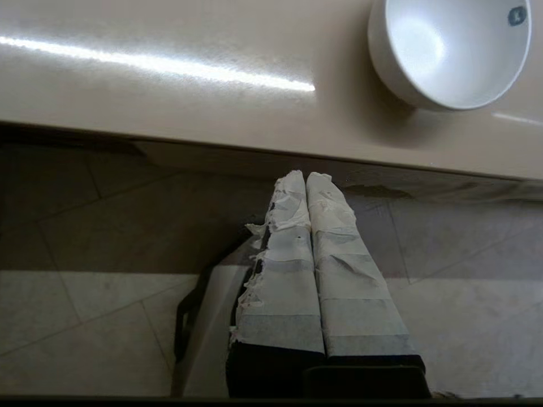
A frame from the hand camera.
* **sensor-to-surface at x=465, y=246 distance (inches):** 56
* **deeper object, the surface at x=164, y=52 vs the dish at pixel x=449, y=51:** dish at pixel x=449, y=51
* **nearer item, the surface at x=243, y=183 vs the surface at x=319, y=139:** surface at x=319, y=139
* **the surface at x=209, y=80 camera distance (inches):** 10
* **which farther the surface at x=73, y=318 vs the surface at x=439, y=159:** surface at x=73, y=318
